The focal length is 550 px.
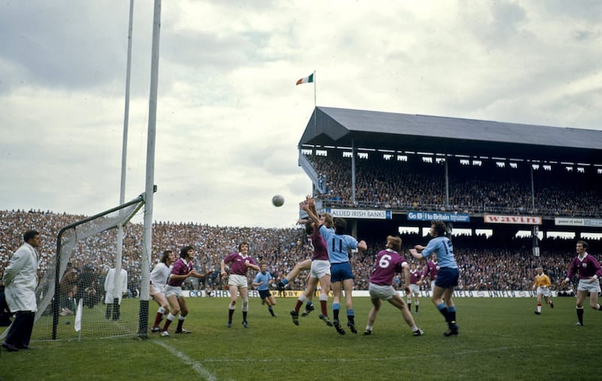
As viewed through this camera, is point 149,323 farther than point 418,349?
Yes

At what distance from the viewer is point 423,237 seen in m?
52.8

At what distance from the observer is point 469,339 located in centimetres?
1152

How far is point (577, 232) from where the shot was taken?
57000 millimetres

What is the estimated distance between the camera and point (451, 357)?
904 centimetres

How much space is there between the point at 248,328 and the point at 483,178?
44.5 m

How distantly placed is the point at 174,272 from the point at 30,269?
3.21 meters

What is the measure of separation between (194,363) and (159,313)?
15.5 feet

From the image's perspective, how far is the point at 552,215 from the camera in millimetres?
50906

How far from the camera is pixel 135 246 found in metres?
14.8

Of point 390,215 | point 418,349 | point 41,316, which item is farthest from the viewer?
point 390,215

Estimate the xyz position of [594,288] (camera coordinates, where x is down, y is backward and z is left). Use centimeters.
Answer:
(269, -1497, -799)

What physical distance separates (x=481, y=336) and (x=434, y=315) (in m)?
7.21

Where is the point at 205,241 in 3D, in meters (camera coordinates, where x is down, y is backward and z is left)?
(4.16, -44.66, 7.74)

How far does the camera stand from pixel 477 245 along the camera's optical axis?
5316 cm

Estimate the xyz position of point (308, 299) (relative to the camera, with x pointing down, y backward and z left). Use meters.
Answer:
(2.56, -12.88, -0.17)

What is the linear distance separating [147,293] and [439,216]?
3845cm

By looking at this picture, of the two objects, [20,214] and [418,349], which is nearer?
[418,349]

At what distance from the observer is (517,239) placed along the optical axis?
54.4m

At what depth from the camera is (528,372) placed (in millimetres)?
7816

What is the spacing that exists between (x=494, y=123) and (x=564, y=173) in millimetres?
9520

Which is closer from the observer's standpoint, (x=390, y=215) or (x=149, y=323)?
(x=149, y=323)

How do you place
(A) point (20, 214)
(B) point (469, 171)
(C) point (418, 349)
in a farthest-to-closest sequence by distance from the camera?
1. (B) point (469, 171)
2. (A) point (20, 214)
3. (C) point (418, 349)
